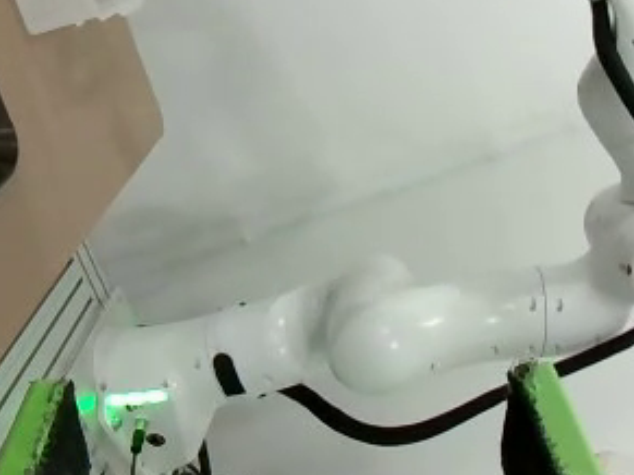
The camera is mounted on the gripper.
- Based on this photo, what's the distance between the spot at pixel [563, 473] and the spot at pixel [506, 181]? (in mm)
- approx. 1741 millimeters
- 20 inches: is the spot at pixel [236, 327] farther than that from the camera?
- yep
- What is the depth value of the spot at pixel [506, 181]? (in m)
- approx. 1.795 meters
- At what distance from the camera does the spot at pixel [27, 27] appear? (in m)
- approx. 0.672 meters
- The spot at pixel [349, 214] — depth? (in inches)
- approx. 73.1 inches
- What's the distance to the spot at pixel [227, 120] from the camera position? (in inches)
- approx. 69.3 inches
